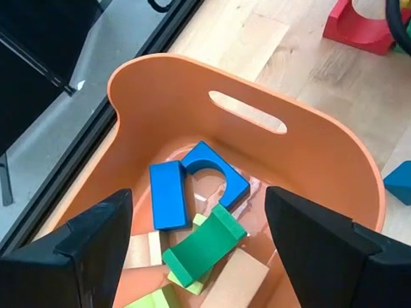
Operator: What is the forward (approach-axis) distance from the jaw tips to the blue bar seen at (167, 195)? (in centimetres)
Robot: 12.8 centimetres
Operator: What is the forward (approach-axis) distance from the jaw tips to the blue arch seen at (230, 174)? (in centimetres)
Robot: 12.4 centimetres
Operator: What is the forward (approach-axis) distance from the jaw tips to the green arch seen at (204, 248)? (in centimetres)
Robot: 8.2 centimetres
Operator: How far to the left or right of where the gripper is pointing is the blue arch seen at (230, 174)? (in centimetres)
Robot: Right 4.0 centimetres
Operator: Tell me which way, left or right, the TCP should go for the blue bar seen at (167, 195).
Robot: Left
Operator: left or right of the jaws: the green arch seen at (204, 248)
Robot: Right
